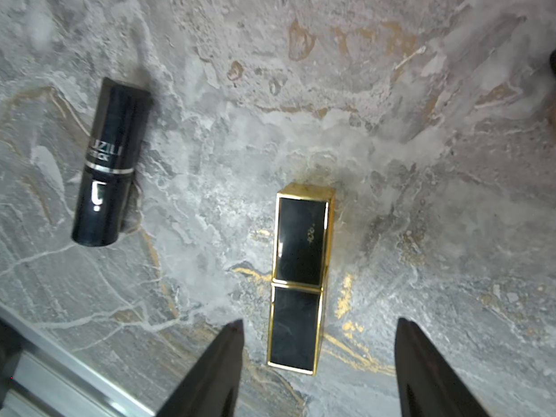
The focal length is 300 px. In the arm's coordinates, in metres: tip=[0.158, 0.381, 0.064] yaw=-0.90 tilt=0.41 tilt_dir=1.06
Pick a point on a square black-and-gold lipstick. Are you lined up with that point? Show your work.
Square black-and-gold lipstick: pixel (303, 277)
Where the gripper would land: (351, 273)
Gap right in the image: about -0.018 m
Gap up in the image: about 0.006 m
Image right, in the arm's axes = (cos(yaw), sin(yaw)) = (cos(-0.90), sin(-0.90)) = (0.622, -0.783)
Image up, in the arm's axes = (-sin(yaw), cos(yaw)) = (0.783, 0.622)
Move = gap right * image right + gap up * image up = -0.018 * (0.622, -0.783) + 0.006 * (0.783, 0.622) = (-0.006, 0.018) m
New position = tip + move = (0.158, 0.381) + (-0.006, 0.018) = (0.152, 0.399) m
Length of the move = sqrt((-0.006)^2 + 0.018^2) = 0.019 m
Lined up (within 0.02 m)? 0.019 < 0.02, so yes
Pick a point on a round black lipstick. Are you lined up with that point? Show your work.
Round black lipstick: pixel (110, 160)
Where the gripper would land: (351, 273)
Gap right in the image: about -0.111 m
Gap up in the image: about 0.050 m
Image right, in the arm's axes = (cos(yaw), sin(yaw)) = (cos(-0.90), sin(-0.90)) = (0.622, -0.783)
Image up, in the arm's axes = (-sin(yaw), cos(yaw)) = (0.783, 0.622)
Move = gap right * image right + gap up * image up = -0.111 * (0.622, -0.783) + 0.050 * (0.783, 0.622) = (-0.030, 0.118) m
New position = tip + move = (0.158, 0.381) + (-0.030, 0.118) = (0.128, 0.499) m
Length of the move = sqrt((-0.030)^2 + 0.118^2) = 0.122 m
Lined up (within 0.02 m)? 0.122 >= 0.02, so no
